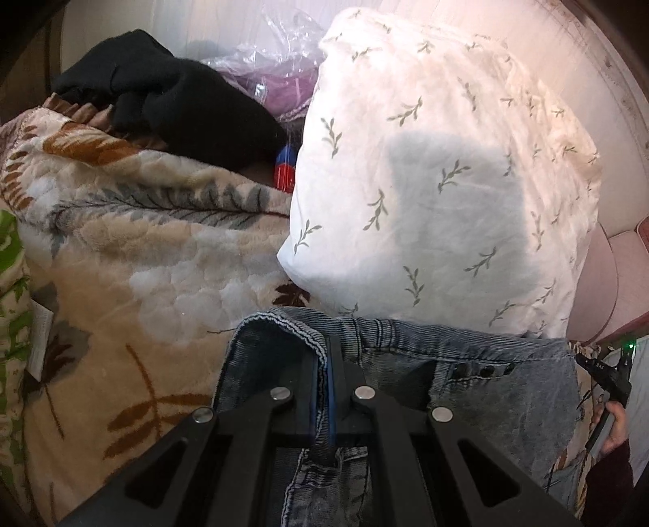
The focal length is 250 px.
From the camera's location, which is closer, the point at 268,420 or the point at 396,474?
the point at 396,474

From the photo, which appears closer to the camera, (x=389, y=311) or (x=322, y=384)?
(x=322, y=384)

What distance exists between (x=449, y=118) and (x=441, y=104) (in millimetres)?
13

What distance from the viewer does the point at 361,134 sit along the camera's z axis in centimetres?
14.6

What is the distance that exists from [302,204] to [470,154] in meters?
0.125

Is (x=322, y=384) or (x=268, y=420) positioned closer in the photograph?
(x=268, y=420)

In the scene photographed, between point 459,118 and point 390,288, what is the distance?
0.457 ft

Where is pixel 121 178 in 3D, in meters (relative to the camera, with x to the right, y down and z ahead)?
(-0.176, -0.089, 0.154)

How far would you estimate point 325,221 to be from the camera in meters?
0.169

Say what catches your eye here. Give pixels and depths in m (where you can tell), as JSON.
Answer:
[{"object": "clear plastic bag", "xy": [280, 53]}, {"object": "plush leaf-print blanket", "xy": [134, 251], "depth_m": 0.165}, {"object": "green-patterned cloth", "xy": [10, 284]}, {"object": "pants", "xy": [507, 389]}, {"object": "black garment", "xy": [162, 93]}]

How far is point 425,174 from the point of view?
142 millimetres

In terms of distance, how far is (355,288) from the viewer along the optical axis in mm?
180

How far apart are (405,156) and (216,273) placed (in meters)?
0.165

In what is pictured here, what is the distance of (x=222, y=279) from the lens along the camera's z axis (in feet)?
0.624

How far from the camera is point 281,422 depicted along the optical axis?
0.069 m

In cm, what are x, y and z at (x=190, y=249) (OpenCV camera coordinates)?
(-10.5, -2.4, 18.2)

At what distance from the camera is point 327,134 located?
0.499 feet

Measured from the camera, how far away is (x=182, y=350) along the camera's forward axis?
159 mm
